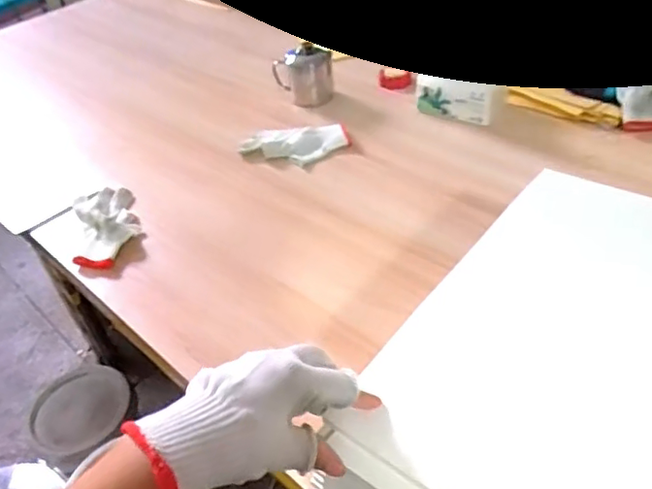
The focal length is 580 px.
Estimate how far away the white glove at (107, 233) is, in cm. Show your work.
Opposite edges: (107, 186), (107, 268)
Actual size ~ 12.8 cm
Size in pixels = 268 - 186 = 82 px
Depth = focal length * actual size / size in pixels = 580 * 12.8 / 82 = 90.5 cm
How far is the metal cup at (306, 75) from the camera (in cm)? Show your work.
Opposite edges: (302, 42), (302, 107)
Actual size ~ 12.8 cm
Size in pixels = 107 - 42 = 65 px
Depth = focal length * actual size / size in pixels = 580 * 12.8 / 65 = 114.2 cm
